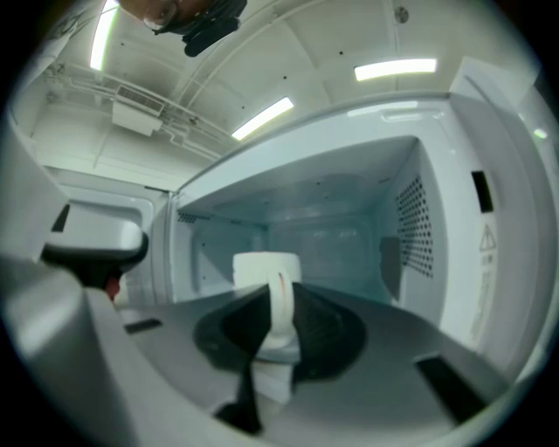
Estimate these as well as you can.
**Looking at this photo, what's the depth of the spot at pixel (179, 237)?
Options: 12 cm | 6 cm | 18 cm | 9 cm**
18 cm

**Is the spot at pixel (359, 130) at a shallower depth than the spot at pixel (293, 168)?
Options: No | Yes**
Yes

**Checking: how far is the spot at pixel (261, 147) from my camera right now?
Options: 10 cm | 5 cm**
10 cm

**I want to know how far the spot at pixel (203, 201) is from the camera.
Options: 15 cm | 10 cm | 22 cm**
15 cm

